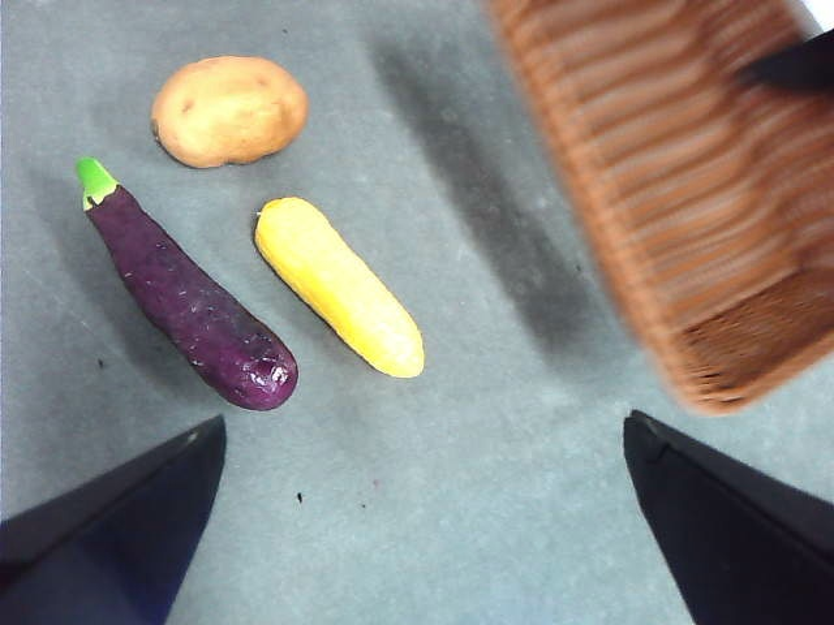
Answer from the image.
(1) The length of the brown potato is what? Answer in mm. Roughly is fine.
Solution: approx. 94 mm
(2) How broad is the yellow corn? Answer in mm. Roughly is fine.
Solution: approx. 41 mm
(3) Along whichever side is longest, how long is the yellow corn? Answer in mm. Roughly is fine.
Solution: approx. 136 mm
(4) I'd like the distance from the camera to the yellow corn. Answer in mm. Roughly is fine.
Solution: approx. 339 mm
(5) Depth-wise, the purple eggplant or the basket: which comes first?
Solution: the purple eggplant
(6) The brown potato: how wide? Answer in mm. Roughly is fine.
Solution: approx. 63 mm
